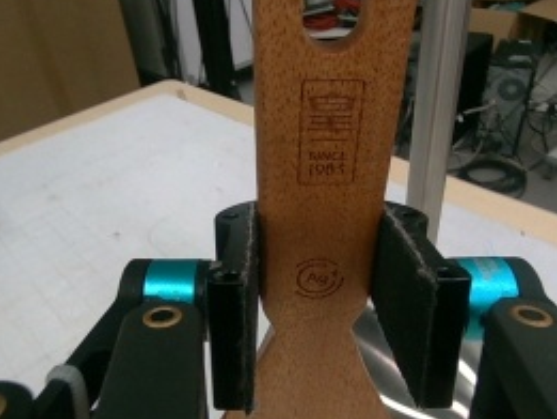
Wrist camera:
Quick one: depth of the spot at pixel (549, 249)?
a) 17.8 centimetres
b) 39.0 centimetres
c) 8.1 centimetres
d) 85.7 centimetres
b) 39.0 centimetres
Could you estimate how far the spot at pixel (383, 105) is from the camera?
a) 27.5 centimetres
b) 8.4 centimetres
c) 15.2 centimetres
b) 8.4 centimetres
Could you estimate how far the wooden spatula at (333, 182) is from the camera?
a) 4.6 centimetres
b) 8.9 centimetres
b) 8.9 centimetres
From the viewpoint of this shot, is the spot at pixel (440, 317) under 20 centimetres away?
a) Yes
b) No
a) Yes
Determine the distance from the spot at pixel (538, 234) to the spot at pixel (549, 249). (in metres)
0.020 metres.
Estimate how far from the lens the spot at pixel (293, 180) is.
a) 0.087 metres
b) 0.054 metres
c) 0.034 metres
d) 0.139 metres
a) 0.087 metres
